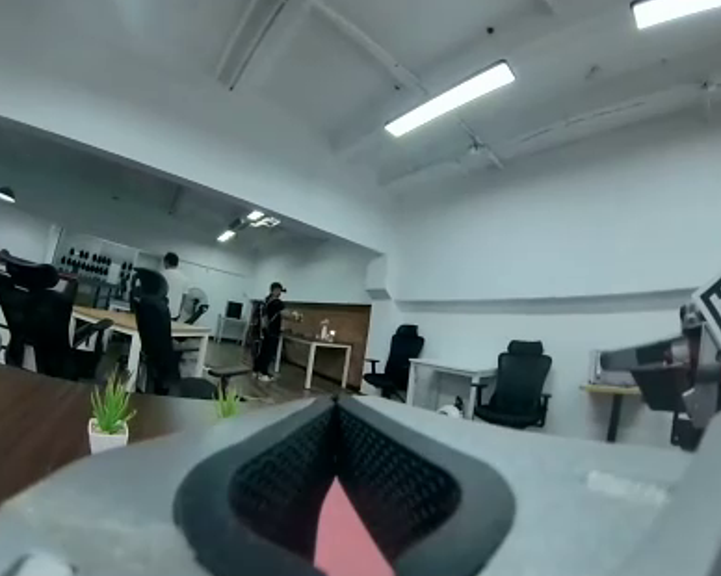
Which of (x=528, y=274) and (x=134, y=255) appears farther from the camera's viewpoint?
(x=134, y=255)

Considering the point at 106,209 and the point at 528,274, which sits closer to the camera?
the point at 528,274

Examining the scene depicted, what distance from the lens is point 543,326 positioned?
2.48 m

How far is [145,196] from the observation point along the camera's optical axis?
3.88m

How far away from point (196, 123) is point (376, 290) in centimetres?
297.5

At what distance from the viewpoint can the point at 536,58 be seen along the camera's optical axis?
169.3 centimetres

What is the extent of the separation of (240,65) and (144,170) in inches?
55.21

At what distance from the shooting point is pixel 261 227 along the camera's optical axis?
16.773 feet

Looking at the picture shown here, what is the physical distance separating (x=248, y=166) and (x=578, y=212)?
3.30 m

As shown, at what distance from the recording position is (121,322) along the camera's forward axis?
1.54 metres

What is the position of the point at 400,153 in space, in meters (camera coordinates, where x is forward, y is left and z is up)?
(3.318, -0.542, 1.708)

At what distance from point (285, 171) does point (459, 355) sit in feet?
9.31

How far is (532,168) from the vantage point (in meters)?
2.62

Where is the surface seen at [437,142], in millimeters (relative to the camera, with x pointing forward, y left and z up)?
(3004, -948, 1697)

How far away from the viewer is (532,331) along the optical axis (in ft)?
8.39

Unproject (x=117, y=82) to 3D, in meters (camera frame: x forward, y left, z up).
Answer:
(1.572, 2.195, 1.853)

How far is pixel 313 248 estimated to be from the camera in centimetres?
543.1

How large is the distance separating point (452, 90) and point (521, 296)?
1972 millimetres

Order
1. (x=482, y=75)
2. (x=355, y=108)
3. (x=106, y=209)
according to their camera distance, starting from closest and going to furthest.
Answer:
1. (x=482, y=75)
2. (x=355, y=108)
3. (x=106, y=209)

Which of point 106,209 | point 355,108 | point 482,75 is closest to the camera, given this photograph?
point 482,75

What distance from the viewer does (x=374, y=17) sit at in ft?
5.49

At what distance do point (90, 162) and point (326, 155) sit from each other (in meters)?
4.02
